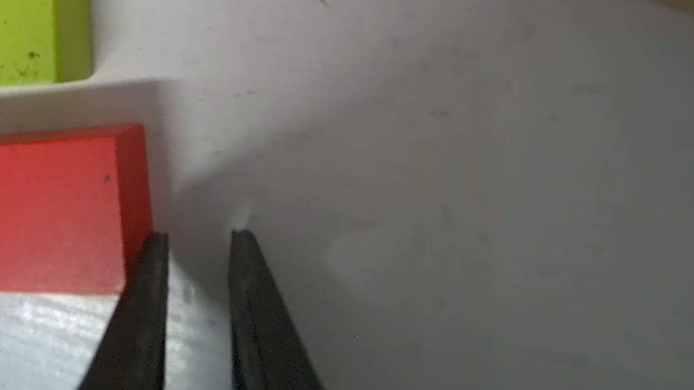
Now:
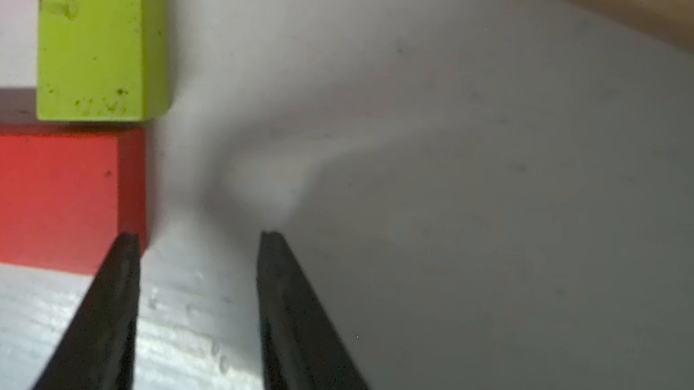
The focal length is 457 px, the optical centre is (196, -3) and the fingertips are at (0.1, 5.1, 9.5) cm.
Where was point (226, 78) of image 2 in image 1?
[149, 39]
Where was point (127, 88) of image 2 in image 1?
[39, 50]
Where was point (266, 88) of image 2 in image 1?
[189, 47]
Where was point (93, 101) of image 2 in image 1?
[4, 67]
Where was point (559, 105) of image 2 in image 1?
[481, 49]
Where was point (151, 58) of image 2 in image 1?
[65, 19]
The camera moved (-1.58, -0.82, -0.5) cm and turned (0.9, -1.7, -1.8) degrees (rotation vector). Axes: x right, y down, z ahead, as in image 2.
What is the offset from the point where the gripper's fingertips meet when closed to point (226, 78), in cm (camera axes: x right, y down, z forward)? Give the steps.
Same point in image 1: (149, 39)
Lens distortion: small
Corrected for the turn = (149, 39) rotated by (-0.9, 1.7, 1.8) degrees = (161, 45)
Disparity in x = 161 - 226 = -65 px
Pixels from centre = 161 - 196 = -35 px
Depth = (focal length * move right - pixels from centre * move ahead) / disparity = (457 * (-1.58) - (-35) * (-0.5)) / (-65) = (-722.06 - 17.5) / (-65) = -739.56 / (-65) = 11.4 cm
Right of the camera = (x - centre x) * depth / focal length = (226 - 196) * 11.4 / 457 = 0.7 cm
Down from the camera = (y - centre y) * depth / focal length = (78 - (-3)) * 11.4 / 457 = 2.0 cm
Offset = (right, down, depth) - fingertips = (0.7, 2.0, 11.4) - (0.1, 5.1, 9.5) = (0.6, -3.1, 1.9) cm
If I closed now, would that point be between the fingertips? no
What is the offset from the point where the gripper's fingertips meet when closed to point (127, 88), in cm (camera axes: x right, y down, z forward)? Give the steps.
Same point in image 1: (39, 50)
Lens distortion: small
Corrected for the turn = (39, 50) rotated by (-0.9, 1.7, 1.8) degrees = (52, 52)
Disparity in x = 52 - 127 = -75 px
Pixels from centre = 52 - 196 = -144 px
Depth = (focal length * move right - pixels from centre * move ahead) / disparity = (457 * (-1.58) - (-144) * (-0.5)) / (-75) = (-722.06 - 72) / (-75) = -794.06 / (-75) = 10.6 cm
Right of the camera = (x - centre x) * depth / focal length = (127 - 196) * 10.6 / 457 = -1.6 cm
Down from the camera = (y - centre y) * depth / focal length = (88 - (-3)) * 10.6 / 457 = 2.1 cm
Offset = (right, down, depth) - fingertips = (-1.6, 2.1, 10.6) - (0.1, 5.1, 9.5) = (-1.7, -3.0, 1.1) cm
If I closed now, would that point be between the fingertips? no
